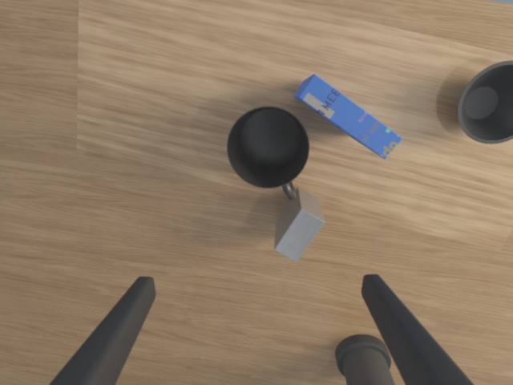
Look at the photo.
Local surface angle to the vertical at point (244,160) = 6°
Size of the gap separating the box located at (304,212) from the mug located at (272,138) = 5 millimetres
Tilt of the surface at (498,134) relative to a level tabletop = 62°
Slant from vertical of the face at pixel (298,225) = 90°
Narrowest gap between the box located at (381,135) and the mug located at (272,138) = 16 millimetres
